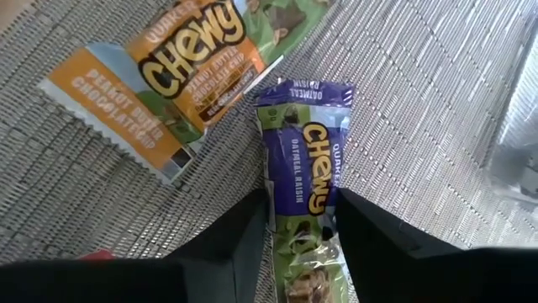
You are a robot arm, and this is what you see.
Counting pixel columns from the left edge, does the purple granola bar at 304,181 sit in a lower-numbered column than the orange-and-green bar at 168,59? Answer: no
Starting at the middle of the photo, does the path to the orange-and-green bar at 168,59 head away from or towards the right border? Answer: away from
